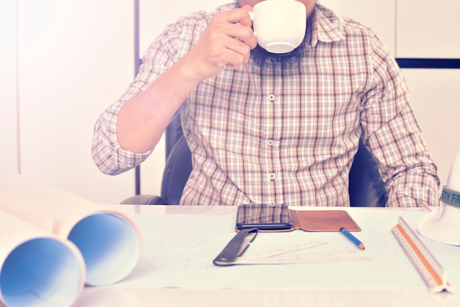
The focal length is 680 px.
<question>I need the actual distance from the black smartphone located at (264, 217) to the plaid shirt located at (286, 121), not the on-screen one. (in m)</question>
<answer>0.4</answer>
<question>depth check: the black office chair vs the black smartphone, which is farther</question>
<answer>black office chair</answer>
<question>i need the depth for the plaid shirt
(in m)</question>
<answer>1.2</answer>
